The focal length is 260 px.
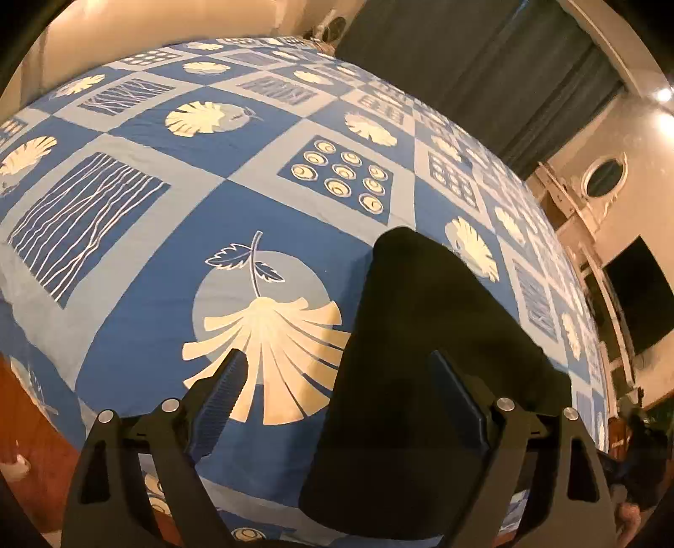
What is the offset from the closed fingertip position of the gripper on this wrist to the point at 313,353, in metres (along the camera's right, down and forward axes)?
(-0.017, 0.017, 0.053)

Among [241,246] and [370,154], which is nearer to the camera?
[241,246]

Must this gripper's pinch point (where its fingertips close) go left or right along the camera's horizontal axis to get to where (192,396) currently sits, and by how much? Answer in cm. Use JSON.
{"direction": "left", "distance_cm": 5.1}

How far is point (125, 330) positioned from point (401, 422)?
188 millimetres

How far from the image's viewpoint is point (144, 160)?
0.21 meters

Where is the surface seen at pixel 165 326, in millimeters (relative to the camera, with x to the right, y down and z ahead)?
(-117, 30, 146)

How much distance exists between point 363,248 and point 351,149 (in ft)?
0.75

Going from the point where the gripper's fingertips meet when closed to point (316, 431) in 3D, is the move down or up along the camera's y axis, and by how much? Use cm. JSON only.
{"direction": "down", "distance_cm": 6.5}

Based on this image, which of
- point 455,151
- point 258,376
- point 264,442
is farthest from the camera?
point 455,151

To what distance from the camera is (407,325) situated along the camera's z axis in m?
0.17

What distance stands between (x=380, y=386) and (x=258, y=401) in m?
0.08

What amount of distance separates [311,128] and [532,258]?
61.7cm

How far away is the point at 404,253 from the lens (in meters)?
0.21

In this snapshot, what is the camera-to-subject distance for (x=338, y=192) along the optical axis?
30.5 centimetres

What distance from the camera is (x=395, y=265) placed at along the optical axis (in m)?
0.21

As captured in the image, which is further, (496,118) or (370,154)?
(496,118)

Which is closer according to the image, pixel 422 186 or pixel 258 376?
pixel 258 376

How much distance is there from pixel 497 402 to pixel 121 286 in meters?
0.23

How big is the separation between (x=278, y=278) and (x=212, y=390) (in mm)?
133

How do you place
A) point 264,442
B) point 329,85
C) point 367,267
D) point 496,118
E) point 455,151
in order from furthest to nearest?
point 496,118, point 455,151, point 329,85, point 367,267, point 264,442

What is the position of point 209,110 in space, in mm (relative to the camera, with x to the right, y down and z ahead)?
(-207, -279, 310)

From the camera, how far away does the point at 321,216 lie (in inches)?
10.57

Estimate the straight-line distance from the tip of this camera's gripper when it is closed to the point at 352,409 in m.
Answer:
0.04

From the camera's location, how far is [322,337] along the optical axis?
0.19 meters

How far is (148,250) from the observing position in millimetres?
167

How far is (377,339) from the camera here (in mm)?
164

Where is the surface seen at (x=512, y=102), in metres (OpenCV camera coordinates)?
(1.945, -2.002, 1.822)
